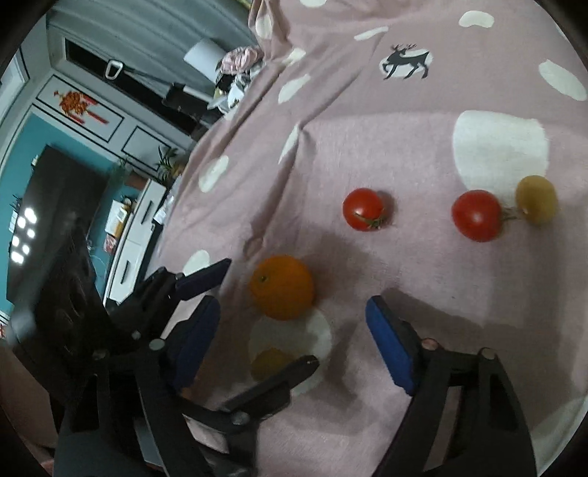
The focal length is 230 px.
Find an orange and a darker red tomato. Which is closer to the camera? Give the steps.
Orange: pixel (280, 285), depth ≈ 12.9 cm
Darker red tomato: pixel (476, 212), depth ≈ 8.4 cm
Depths: 8.4 < 12.9
Closer to the camera: darker red tomato
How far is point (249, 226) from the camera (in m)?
0.176
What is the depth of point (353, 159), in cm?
16.1
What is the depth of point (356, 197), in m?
0.134
